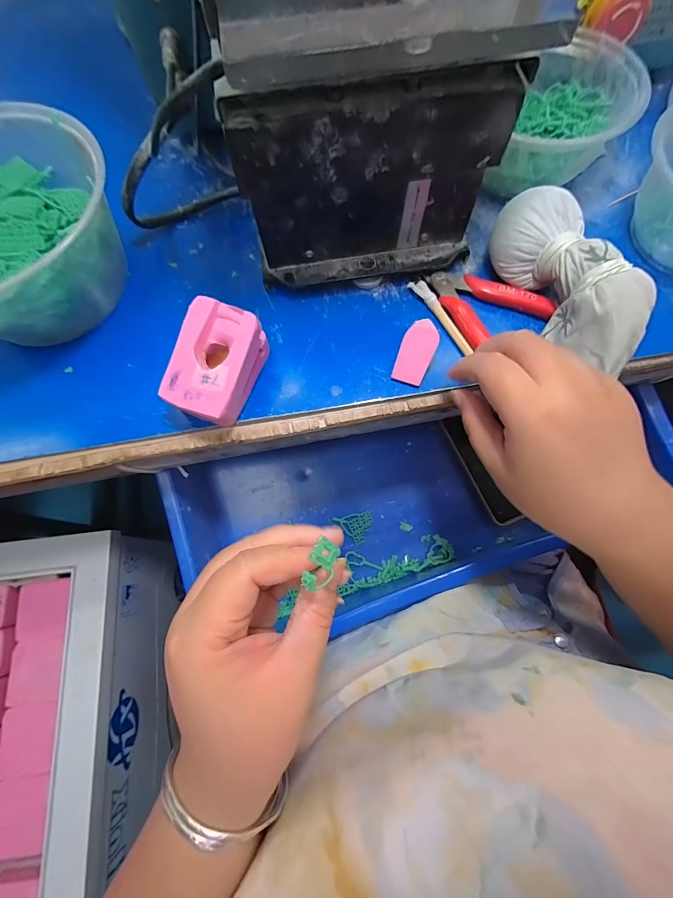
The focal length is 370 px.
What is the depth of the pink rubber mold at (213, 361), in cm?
24.7
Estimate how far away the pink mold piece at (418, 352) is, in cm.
25.4
